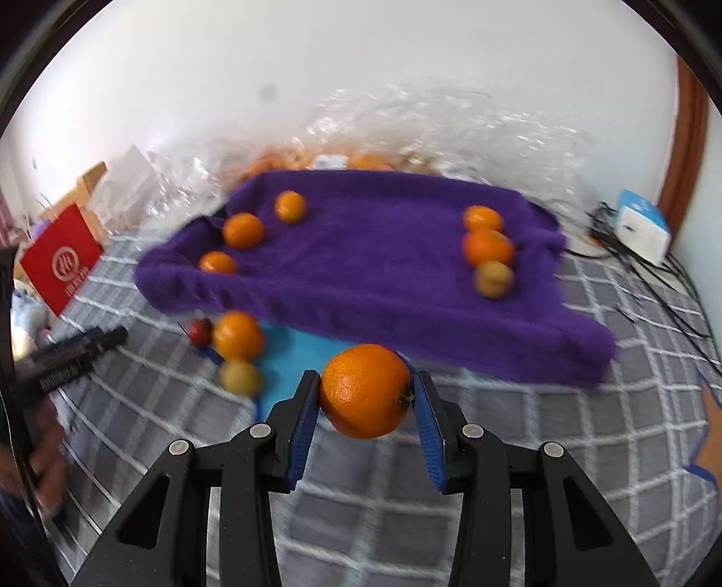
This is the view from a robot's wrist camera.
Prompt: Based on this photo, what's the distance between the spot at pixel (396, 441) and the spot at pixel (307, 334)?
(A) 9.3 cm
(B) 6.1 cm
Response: (A)

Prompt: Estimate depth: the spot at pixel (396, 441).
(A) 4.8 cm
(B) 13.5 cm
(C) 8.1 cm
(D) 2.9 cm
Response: (B)

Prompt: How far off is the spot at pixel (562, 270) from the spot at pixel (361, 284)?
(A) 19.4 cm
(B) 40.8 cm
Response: (A)

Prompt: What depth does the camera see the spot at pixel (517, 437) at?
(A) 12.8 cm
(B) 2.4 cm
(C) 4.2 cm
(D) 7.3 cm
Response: (A)

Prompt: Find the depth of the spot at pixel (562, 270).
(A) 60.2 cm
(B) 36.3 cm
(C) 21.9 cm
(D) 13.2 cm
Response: (C)

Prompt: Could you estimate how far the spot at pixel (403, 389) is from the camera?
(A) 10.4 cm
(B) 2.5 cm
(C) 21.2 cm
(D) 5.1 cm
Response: (A)

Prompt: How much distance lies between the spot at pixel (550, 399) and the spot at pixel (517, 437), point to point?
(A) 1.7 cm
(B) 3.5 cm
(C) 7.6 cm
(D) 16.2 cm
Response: (B)

